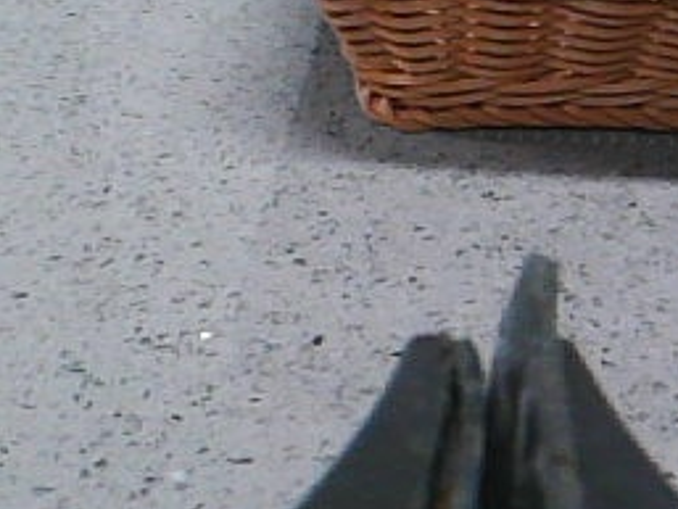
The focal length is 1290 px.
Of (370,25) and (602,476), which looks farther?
(370,25)

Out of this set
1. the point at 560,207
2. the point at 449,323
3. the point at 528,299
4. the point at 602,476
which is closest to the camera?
the point at 602,476

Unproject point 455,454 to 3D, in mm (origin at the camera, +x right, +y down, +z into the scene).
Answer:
(9, 15, 102)

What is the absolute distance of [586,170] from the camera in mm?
306

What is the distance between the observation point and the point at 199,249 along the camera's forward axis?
0.912 ft

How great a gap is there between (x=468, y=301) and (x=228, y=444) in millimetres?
60

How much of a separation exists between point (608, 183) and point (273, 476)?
122mm

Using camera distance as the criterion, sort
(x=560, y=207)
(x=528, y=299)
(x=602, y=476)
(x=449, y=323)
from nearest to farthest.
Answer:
(x=602, y=476) → (x=528, y=299) → (x=449, y=323) → (x=560, y=207)

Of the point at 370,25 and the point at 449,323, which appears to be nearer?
the point at 449,323

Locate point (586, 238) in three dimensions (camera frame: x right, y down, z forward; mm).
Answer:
(54, -3, 280)

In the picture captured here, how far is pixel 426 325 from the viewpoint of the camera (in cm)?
25.4

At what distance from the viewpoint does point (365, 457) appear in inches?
3.80

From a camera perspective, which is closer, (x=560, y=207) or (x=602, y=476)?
(x=602, y=476)

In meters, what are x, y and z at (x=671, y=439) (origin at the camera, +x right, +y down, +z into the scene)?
(0.058, 0.033, 0.226)

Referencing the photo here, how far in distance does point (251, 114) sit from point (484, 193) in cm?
6.9

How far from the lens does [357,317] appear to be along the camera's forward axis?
10.11 inches

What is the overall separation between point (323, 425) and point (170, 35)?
0.176 m

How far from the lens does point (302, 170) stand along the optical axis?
30.6 cm

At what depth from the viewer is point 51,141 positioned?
1.046 feet

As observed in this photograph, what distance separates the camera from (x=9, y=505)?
21.6 cm

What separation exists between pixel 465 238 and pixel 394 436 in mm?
183

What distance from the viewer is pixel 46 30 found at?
0.375m

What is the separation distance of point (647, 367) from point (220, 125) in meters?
0.132
